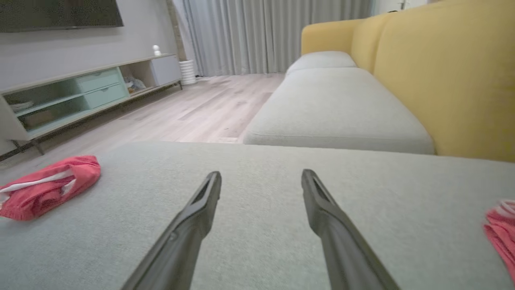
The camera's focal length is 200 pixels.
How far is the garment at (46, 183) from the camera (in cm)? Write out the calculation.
True size: about 7.3 cm
Edges: (41, 169), (57, 207)
Size in the image = sqrt((57 - 41)^2 + (207 - 169)^2) = 41 px
Depth = focal length * true size / size in the image = 200 * 7.3 / 41 = 35.6 cm
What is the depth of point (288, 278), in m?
0.21
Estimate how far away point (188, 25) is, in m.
3.47
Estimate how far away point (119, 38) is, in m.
2.29
